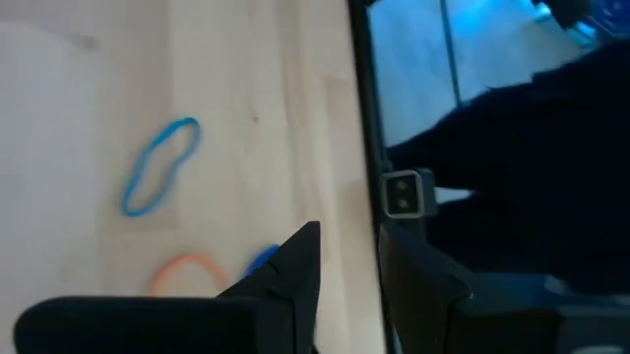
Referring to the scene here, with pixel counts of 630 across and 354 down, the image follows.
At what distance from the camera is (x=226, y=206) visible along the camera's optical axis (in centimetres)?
24.2

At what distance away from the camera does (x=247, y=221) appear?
24.9cm

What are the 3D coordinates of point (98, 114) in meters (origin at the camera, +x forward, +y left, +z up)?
(0.202, 0.140, 0.042)

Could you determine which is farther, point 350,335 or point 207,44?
point 350,335

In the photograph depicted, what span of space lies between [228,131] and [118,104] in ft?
0.25

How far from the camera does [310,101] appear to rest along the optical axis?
0.992 feet

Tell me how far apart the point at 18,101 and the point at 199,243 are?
13.3 centimetres

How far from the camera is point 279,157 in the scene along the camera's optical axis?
274 millimetres

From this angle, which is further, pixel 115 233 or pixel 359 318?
pixel 359 318

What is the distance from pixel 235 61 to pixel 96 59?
0.10 meters

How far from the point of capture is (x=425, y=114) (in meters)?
1.77

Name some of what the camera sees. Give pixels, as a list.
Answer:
- blue band (157, 166)

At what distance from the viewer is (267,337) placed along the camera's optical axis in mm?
39

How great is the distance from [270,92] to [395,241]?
0.22m

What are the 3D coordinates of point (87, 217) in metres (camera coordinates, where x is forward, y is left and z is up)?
(0.191, 0.140, -0.023)

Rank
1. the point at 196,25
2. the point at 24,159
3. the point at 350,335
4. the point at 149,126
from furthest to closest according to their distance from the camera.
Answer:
1. the point at 350,335
2. the point at 196,25
3. the point at 149,126
4. the point at 24,159

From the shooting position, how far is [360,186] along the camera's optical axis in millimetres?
324

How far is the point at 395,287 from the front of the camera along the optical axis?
0.09 m
